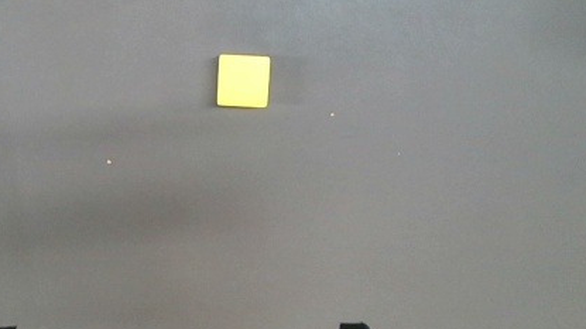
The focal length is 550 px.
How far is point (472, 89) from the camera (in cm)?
55.8
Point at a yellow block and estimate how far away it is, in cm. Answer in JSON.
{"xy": [244, 74], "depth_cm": 53.7}
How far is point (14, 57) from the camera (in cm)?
58.8
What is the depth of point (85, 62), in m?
0.584
